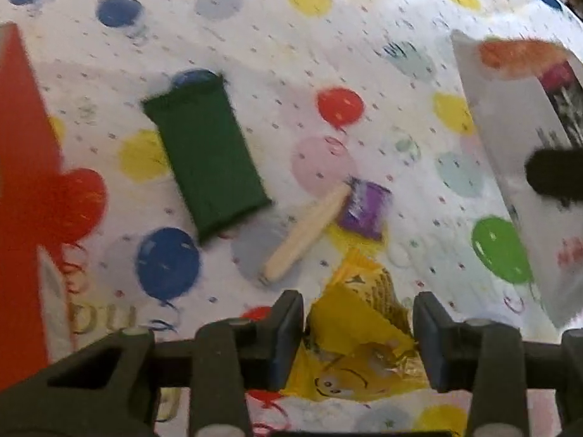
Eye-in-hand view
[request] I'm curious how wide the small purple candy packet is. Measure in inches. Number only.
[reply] 0.9
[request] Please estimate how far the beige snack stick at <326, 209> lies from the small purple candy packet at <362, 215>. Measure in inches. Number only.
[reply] 0.8
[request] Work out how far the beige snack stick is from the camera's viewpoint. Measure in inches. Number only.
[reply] 10.9
